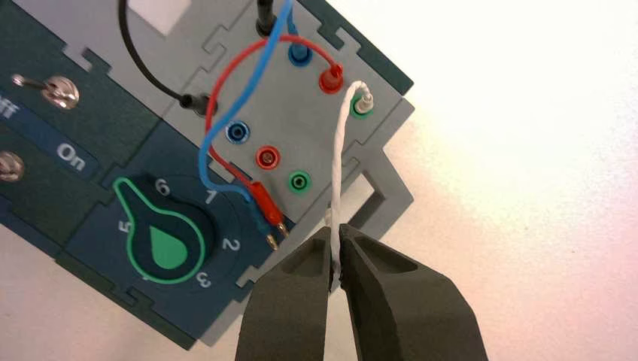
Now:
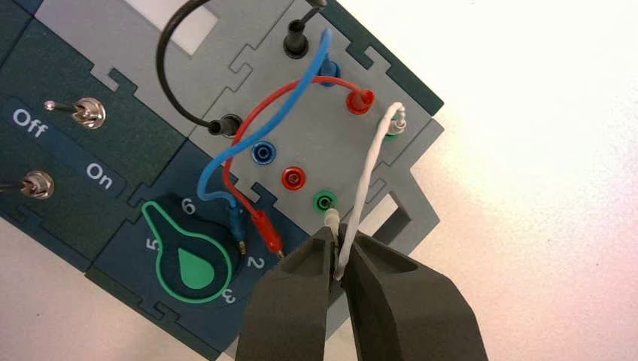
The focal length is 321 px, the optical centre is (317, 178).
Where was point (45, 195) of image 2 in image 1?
[15, 177]
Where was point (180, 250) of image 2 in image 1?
[152, 228]
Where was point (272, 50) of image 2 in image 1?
[245, 31]
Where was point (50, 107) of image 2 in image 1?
[19, 82]
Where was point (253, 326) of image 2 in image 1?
on the gripper
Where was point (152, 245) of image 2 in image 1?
[125, 228]
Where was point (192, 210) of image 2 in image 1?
[166, 192]
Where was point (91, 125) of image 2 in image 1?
[63, 105]
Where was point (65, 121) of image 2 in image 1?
[36, 100]
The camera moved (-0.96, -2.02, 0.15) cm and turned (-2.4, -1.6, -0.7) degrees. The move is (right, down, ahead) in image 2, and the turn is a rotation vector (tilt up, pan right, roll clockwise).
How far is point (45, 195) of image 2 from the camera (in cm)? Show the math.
Match in image 1: (15, 177)
Lens distortion: small
Without the rotation = (15, 177) rotated by (2.4, 1.6, 0.7) degrees = (31, 160)
Disparity in y = 160 − 195 = -35 px
Pixels from centre = 160 − 178 = -18 px
Depth = (focal length × move down − pixels from centre × move ahead) / disparity = (321 × (-2.02) − (-18) × 0.15) / (-35) = (-648.42 − (-2.7)) / (-35) = -645.72 / (-35) = 18.4 cm
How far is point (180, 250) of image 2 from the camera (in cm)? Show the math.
Match in image 1: (152, 228)
Lens distortion: small
Without the rotation = (152, 228) rotated by (2.4, 1.6, 0.7) degrees = (164, 212)
Disparity in y = 212 − 250 = -38 px
Pixels from centre = 212 − 178 = 34 px
Depth = (focal length × move down − pixels from centre × move ahead) / disparity = (321 × (-2.02) − 34 × 0.15) / (-38) = (-648.42 − 5.1) / (-38) = -653.52 / (-38) = 17.2 cm
